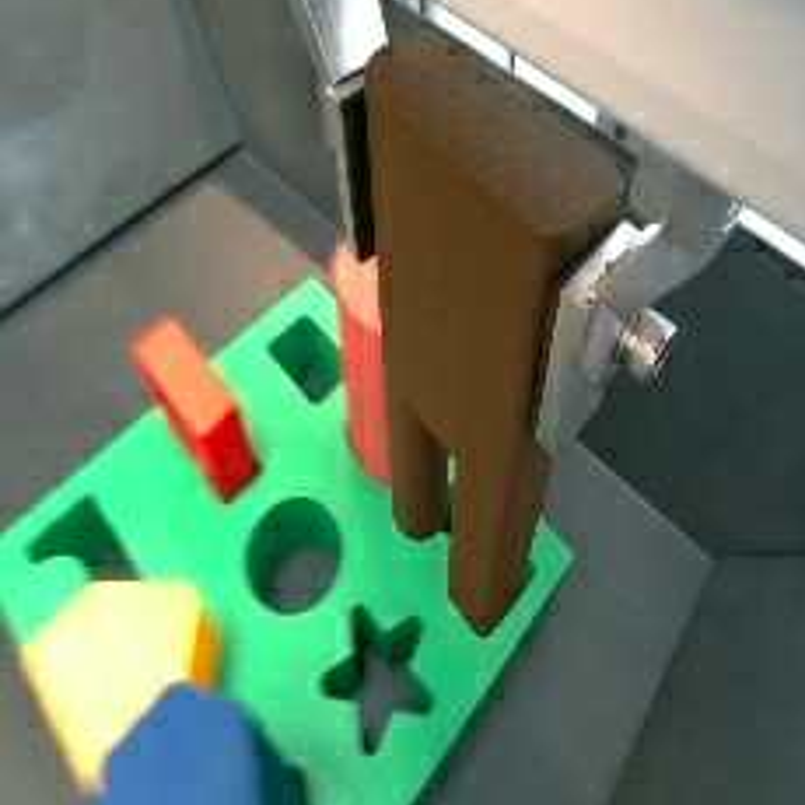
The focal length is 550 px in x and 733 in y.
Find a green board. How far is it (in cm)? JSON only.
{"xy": [145, 495], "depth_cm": 30.9}
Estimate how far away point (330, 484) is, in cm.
31.9
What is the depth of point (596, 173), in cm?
11.1
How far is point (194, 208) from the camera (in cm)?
48.6
